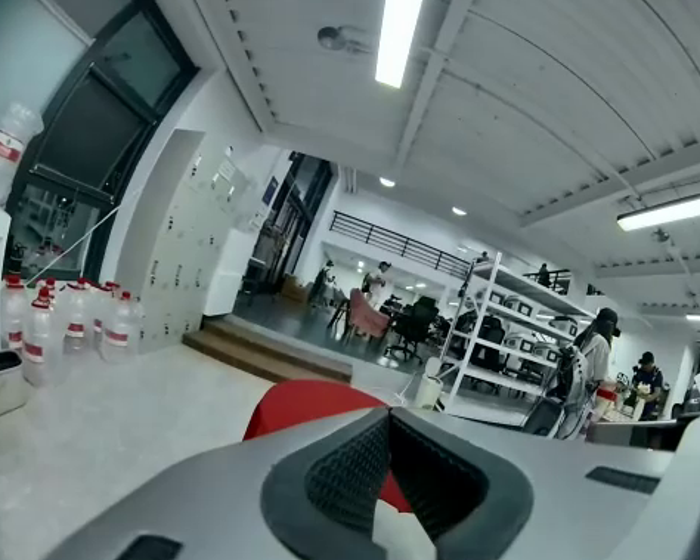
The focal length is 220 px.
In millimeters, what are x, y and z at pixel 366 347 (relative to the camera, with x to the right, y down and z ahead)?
(245, 1042, 3290)

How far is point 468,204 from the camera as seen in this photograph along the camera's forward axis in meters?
2.573

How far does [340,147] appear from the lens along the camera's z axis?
2.670 m

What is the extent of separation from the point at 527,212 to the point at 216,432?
3793 mm

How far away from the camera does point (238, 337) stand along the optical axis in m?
2.234

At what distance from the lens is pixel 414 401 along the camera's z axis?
2297mm

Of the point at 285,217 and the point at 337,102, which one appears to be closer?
the point at 337,102

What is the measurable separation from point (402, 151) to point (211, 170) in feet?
6.075

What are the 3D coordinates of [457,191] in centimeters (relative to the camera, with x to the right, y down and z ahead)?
(134.1, -117.6, 257.7)

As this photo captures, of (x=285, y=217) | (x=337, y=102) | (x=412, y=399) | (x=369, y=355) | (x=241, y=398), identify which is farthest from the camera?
(x=285, y=217)

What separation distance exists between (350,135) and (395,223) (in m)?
2.961

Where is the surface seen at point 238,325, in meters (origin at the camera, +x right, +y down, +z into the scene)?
(-1.337, 0.522, 2.531)

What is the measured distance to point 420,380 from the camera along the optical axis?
244.6cm

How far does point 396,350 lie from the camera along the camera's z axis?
3.703 metres

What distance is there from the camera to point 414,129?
1.826 meters

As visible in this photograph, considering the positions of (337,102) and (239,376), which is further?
(337,102)

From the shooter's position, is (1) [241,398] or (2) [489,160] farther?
(2) [489,160]

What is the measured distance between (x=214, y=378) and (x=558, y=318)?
3879 mm

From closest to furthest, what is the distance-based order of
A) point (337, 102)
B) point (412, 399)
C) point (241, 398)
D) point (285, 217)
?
1. point (241, 398)
2. point (337, 102)
3. point (412, 399)
4. point (285, 217)

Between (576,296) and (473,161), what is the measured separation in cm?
264.7

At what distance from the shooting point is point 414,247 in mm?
5117

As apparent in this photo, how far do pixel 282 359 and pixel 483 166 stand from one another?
299.1cm

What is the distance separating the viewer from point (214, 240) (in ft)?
6.827
